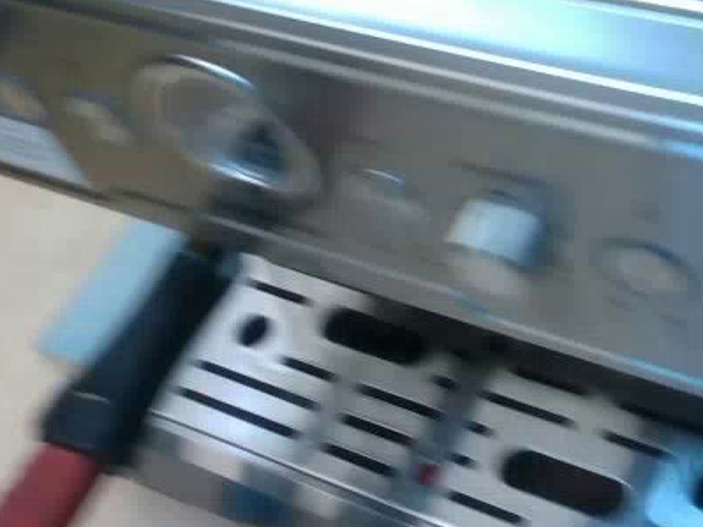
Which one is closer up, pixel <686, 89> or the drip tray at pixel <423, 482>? Pixel <686, 89>
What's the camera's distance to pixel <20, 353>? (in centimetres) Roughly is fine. Roughly 62 cm
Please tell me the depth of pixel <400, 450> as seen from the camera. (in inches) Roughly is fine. Roughly 18 in
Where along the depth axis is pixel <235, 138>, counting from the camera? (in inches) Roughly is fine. Roughly 10 in
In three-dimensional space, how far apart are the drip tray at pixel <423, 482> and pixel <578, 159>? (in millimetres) Roughly 264 mm
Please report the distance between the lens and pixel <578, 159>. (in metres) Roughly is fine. Roughly 0.20 m
